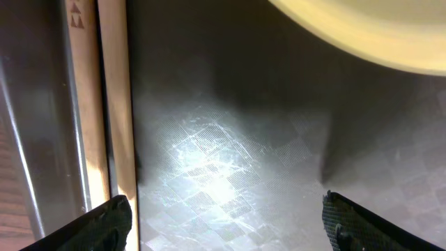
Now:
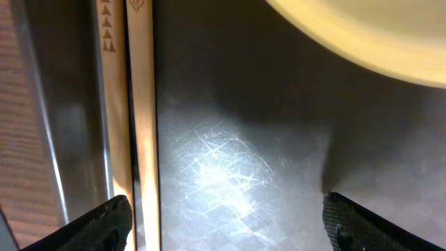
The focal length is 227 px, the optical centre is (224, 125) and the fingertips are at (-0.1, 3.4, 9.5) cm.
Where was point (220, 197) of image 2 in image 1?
[199, 184]
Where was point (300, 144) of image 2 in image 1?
[280, 130]
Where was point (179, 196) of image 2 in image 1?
[157, 183]
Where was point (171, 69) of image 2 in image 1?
[147, 50]
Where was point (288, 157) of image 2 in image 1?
[267, 143]
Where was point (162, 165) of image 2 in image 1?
[138, 151]
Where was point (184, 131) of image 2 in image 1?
[161, 116]
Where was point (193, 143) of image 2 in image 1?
[170, 129]
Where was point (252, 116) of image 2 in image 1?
[234, 101]
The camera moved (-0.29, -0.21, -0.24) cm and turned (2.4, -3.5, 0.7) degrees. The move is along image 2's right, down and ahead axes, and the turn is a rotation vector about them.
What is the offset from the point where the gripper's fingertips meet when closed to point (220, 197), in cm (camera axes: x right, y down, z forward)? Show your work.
Same point in image 1: (199, 184)
Lens distortion: small
Without the rotation = (199, 184) rotated by (-2.4, 3.5, -0.7) degrees = (214, 194)
Disparity in x = 214 - 220 = -6 px, too small to triangulate
Depth by eye ≈ 10.7 cm
Right of the camera = (x - centre x) × depth / focal length = (220 - 224) × 10.7 / 227 = -0.2 cm
Down from the camera = (y - centre y) × depth / focal length = (197 - 125) × 10.7 / 227 = 3.4 cm
Offset = (right, down, depth) - fingertips = (-0.2, 3.4, 10.7) - (-0.1, 3.4, 9.5) = (-0.1, 0.0, 1.2) cm
Would closing now pinch that exact spot? maybe
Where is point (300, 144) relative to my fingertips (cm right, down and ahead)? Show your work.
Same point in image 1: (280, 130)
Lens distortion: small
Without the rotation = (280, 130) rotated by (-2.4, 3.5, -0.7) degrees = (295, 139)
Disparity in x = 295 - 300 = -5 px, too small to triangulate
Depth by eye ≈ 9.2 cm
Right of the camera = (x - centre x) × depth / focal length = (300 - 224) × 9.2 / 227 = 3.1 cm
Down from the camera = (y - centre y) × depth / focal length = (144 - 125) × 9.2 / 227 = 0.8 cm
Offset = (right, down, depth) - fingertips = (3.1, 0.8, 9.2) - (-0.1, 3.4, 9.5) = (3.2, -2.6, -0.3) cm
Would closing now pinch that exact spot? no
